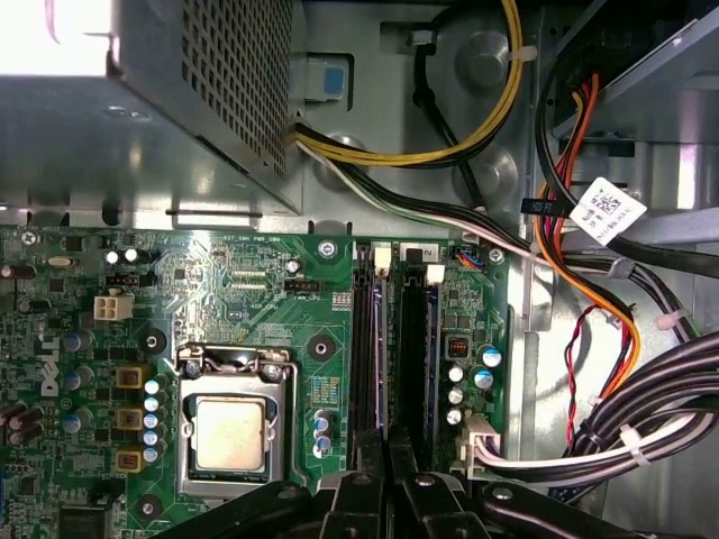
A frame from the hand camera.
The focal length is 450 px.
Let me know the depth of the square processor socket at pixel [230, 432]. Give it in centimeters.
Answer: The camera is 18.9 cm from the square processor socket at pixel [230, 432].
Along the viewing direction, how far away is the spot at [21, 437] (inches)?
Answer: Close to 7.3 in.
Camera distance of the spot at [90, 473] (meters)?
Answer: Estimated at 0.196 m.
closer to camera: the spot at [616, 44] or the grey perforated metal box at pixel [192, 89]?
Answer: Going with the grey perforated metal box at pixel [192, 89].
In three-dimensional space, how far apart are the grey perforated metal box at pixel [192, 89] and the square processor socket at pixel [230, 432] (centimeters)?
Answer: approx 15.3 cm
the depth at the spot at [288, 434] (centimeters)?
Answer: The depth is 19.3 cm.
